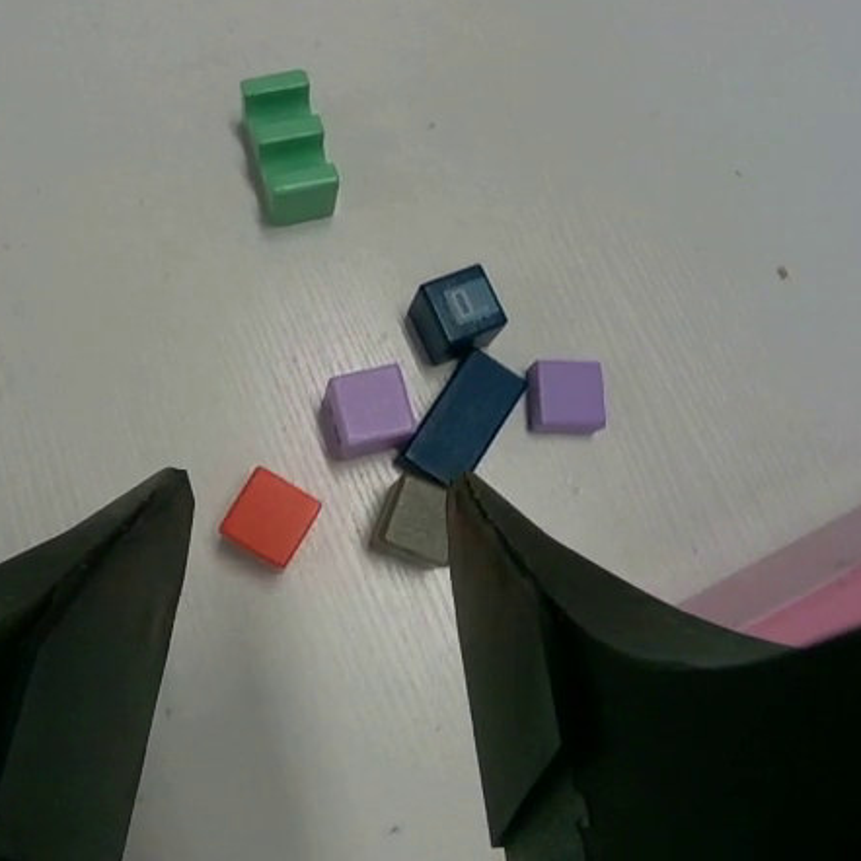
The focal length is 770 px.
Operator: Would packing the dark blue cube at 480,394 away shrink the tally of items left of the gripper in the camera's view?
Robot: No
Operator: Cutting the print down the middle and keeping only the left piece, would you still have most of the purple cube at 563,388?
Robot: No
